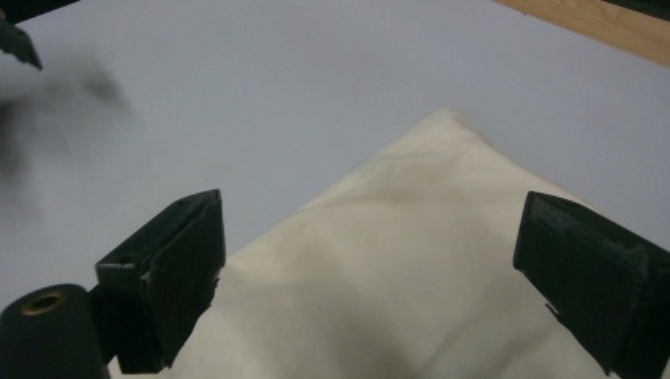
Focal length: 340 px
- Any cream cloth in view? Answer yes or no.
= yes
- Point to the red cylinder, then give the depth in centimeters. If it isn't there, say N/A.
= N/A
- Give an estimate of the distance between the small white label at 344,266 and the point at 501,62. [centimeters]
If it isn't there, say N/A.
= N/A
